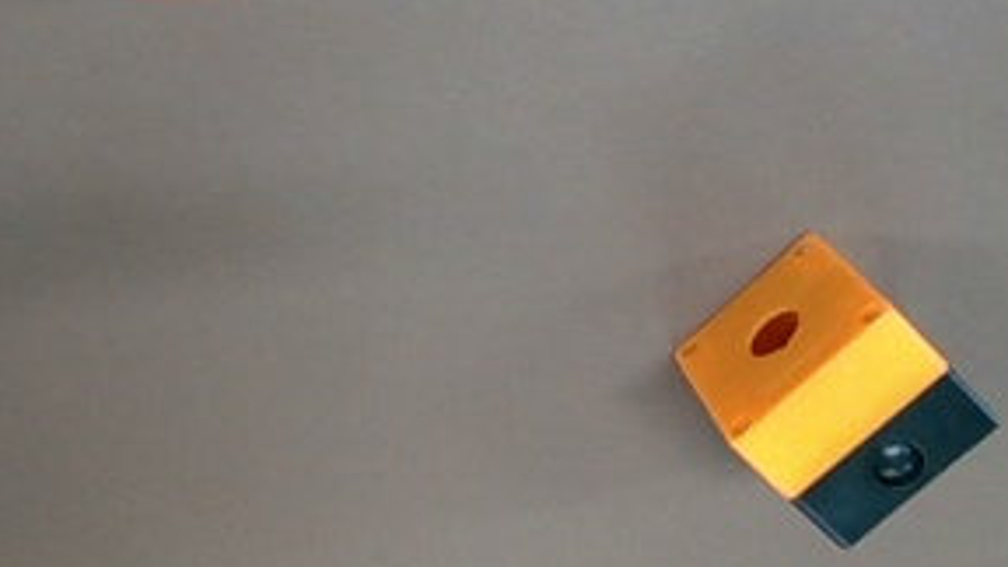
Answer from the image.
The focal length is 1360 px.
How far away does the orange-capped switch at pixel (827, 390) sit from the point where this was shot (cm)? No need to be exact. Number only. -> 46
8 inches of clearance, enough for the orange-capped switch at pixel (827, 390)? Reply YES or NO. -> YES
